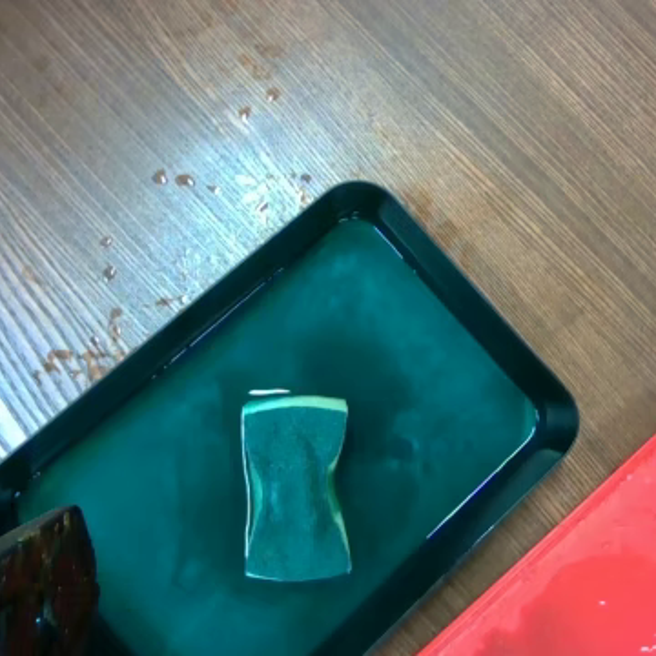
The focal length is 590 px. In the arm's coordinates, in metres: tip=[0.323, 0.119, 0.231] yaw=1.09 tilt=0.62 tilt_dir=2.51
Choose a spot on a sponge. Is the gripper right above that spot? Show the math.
Sponge: pixel (290, 425)
Going straight down, the gripper lands at: (341, 454)
Gap right in the image ≈ -0.026 m
Gap up in the image ≈ 0.016 m
Image right, in the arm's axes = (cos(yaw), sin(yaw)) = (cos(1.09), sin(1.09)) = (0.462, 0.887)
Image up, in the arm's axes = (-sin(yaw), cos(yaw)) = (-0.887, 0.462)
Move = gap right × image right + gap up × image up = -0.026 × (0.462, 0.887) + 0.016 × (-0.887, 0.462) = (-0.026, -0.016) m
New position = tip + move = (0.323, 0.119) + (-0.026, -0.016) = (0.297, 0.103) m
Length of the move = √((-0.026)² + (-0.016)²) = 0.031 m
Lined up (within 0.02 m)? 0.031 ≥ 0.02, so no
